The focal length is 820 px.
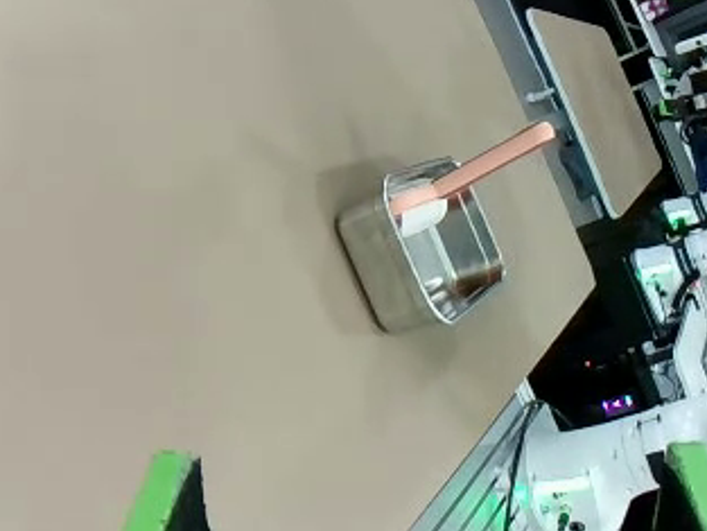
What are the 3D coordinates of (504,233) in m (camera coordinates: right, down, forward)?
(0.176, -0.037, 0.946)

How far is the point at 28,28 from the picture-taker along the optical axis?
43.7 cm

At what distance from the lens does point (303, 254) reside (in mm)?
594

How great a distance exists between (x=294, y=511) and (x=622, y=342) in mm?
1776

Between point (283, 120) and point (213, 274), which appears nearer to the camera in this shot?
point (213, 274)

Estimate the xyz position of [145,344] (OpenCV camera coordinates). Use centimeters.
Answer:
(-11.4, 4.3, 44.0)

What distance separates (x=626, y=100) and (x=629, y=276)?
945 millimetres

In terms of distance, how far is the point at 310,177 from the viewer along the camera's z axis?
638mm

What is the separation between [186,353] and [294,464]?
0.10m

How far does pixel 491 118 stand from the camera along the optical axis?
104.8 centimetres

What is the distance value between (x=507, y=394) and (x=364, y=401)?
0.815ft

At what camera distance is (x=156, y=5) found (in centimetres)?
54.5

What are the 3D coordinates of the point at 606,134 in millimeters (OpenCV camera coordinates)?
(713, -371, 2223)

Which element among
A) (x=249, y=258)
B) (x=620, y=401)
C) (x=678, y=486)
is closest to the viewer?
(x=678, y=486)

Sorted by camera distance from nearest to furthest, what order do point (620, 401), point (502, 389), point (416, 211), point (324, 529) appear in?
point (324, 529)
point (416, 211)
point (502, 389)
point (620, 401)

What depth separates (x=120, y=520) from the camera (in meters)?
0.38

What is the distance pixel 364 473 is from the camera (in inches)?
21.96

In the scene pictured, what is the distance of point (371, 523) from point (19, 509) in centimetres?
27.1

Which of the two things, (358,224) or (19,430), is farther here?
(358,224)

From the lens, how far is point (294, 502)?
48.9 cm

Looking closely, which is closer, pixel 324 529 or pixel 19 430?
pixel 19 430

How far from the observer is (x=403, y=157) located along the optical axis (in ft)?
2.60

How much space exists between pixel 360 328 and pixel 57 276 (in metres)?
0.27
